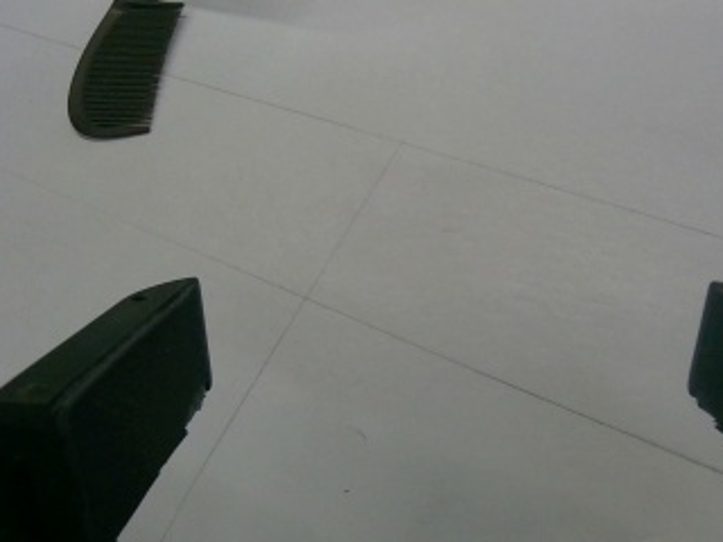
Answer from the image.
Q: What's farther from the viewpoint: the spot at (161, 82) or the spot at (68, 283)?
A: spot at (161, 82)
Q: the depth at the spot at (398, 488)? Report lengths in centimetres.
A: 16.8
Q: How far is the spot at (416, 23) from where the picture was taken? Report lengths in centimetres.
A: 28.4
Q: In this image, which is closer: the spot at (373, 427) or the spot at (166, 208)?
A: spot at (373, 427)
